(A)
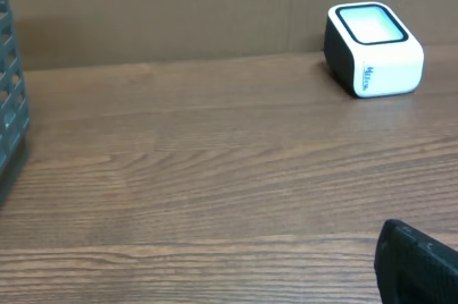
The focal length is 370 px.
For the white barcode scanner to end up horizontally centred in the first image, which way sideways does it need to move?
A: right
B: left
B
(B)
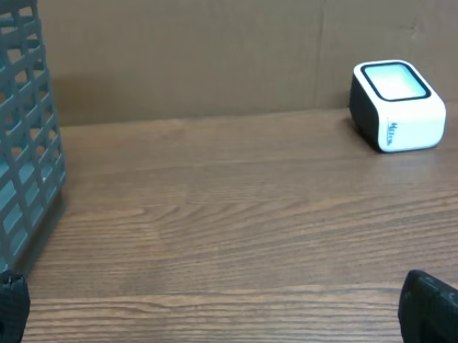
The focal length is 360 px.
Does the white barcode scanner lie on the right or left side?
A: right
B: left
A
